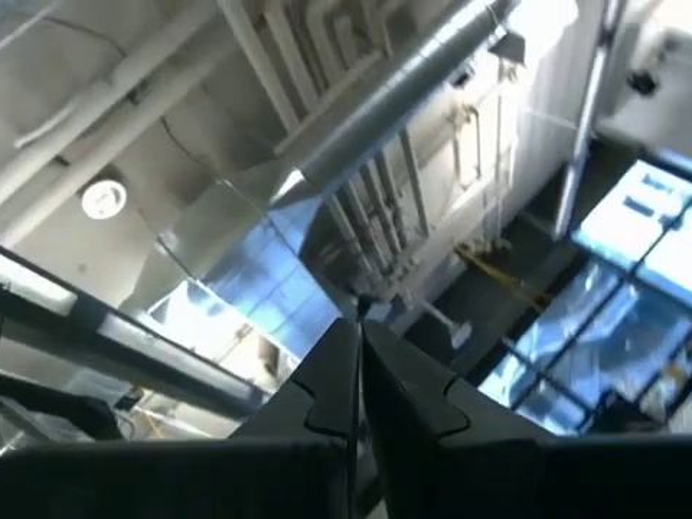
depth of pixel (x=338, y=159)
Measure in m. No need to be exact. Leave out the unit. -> 2.4
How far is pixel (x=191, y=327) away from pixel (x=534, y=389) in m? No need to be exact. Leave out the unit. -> 3.3
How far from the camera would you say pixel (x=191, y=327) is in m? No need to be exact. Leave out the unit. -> 2.6
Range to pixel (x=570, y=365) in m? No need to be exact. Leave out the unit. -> 4.4
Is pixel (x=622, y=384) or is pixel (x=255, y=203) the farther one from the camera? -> pixel (x=622, y=384)
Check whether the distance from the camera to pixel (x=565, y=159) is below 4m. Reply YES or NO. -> NO
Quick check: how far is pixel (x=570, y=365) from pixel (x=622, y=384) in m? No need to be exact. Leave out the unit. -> 0.4
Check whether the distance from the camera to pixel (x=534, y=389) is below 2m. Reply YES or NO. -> NO
